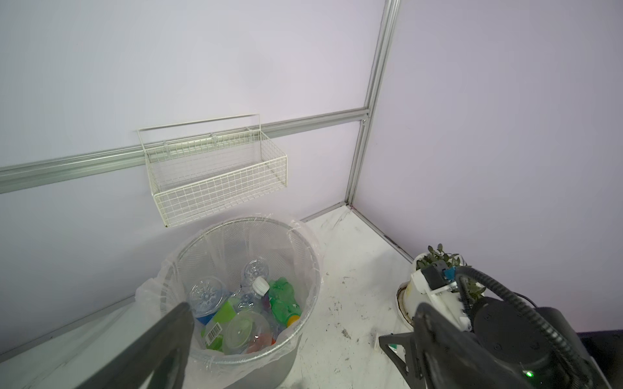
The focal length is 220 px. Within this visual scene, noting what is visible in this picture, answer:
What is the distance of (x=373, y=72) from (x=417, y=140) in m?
0.259

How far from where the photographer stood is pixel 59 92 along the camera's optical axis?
0.360 metres

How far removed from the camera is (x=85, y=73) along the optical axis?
0.367m

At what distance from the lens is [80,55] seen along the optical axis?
1.161 feet

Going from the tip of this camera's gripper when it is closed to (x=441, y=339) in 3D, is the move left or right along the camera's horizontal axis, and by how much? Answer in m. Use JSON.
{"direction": "right", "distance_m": 0.049}

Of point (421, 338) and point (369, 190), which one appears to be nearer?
point (421, 338)

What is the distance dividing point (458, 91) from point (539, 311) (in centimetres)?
55.1

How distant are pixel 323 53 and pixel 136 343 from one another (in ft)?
2.214

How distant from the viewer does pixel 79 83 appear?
36.8 cm

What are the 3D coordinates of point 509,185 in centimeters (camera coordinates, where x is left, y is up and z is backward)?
(-51.3, 1.2, -55.0)

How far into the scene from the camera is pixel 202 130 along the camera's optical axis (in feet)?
1.692

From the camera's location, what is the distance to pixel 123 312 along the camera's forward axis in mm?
581

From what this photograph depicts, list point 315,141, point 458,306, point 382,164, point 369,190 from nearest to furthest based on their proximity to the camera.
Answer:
point 458,306 < point 315,141 < point 382,164 < point 369,190

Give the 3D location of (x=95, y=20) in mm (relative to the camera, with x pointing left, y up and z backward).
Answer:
(332, 253, -345)

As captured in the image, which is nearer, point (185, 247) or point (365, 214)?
point (185, 247)

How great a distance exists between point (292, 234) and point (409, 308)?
413mm

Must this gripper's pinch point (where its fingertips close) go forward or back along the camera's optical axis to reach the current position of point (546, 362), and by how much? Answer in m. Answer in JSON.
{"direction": "forward", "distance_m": 0.090}

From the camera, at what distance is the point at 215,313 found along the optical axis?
16.62 inches

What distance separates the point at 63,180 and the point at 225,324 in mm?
398

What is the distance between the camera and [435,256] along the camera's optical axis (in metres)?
0.569

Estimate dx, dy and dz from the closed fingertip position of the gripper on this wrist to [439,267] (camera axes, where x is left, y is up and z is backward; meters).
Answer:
(-0.198, -0.055, -0.227)

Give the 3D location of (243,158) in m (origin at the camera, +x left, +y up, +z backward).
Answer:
(0.173, 0.085, -0.612)

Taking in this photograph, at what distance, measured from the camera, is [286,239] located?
1.553 ft

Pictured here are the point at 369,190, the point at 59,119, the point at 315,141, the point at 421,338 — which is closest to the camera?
the point at 421,338

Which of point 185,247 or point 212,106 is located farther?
point 212,106

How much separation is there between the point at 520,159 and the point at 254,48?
0.667m

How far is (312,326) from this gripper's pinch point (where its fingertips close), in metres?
0.575
